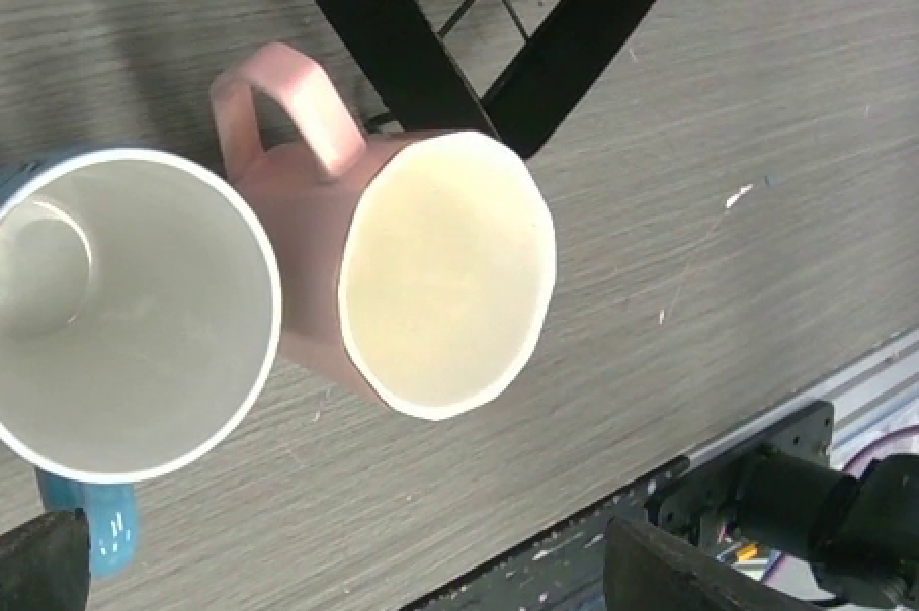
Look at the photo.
If I widen the canvas only on the side opposite where the light blue cup at column 104, row 288 lies relative to the gripper, do I extend the right or left edge? -> right
From the camera's view, a person staring at the pink cup at column 403, row 217 hears 'look at the light blue cup at column 104, row 288'. Which way do they turn, left or right? -> left
